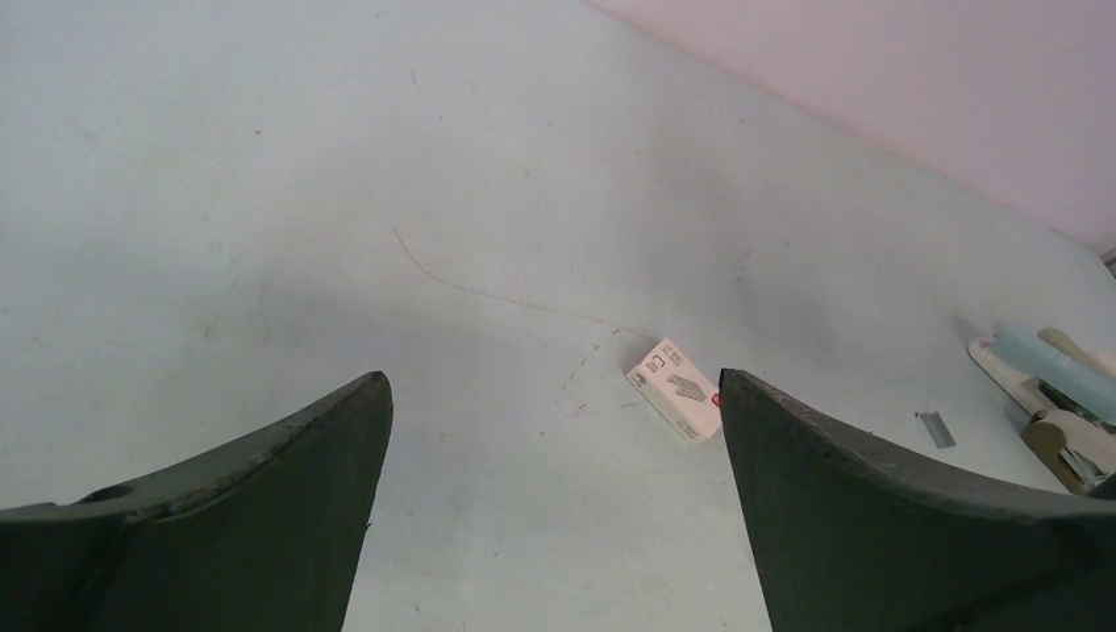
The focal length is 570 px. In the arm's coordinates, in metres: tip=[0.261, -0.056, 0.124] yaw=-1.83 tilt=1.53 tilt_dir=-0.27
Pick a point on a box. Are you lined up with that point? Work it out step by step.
Box: at (674, 387)
Spot straight below the gripper: (447, 520)
Error right in the image ≈ 0.110 m
Error up in the image ≈ 0.079 m
Image right, in the arm's axes = (cos(yaw), sin(yaw)) = (cos(-1.83), sin(-1.83)) = (-0.256, -0.967)
Image up, in the arm's axes = (-sin(yaw), cos(yaw)) = (0.967, -0.256)
Move = error right × image right + error up × image up = 0.110 × (-0.256, -0.967) + 0.079 × (0.967, -0.256) = (0.048, -0.127) m
Goal = tip + move = (0.261, -0.056) + (0.048, -0.127) = (0.309, -0.183) m
Distance to move = √(0.048² + (-0.127)²) = 0.136 m
Lined up (within 0.02 m)? 0.136 ≥ 0.02, so no
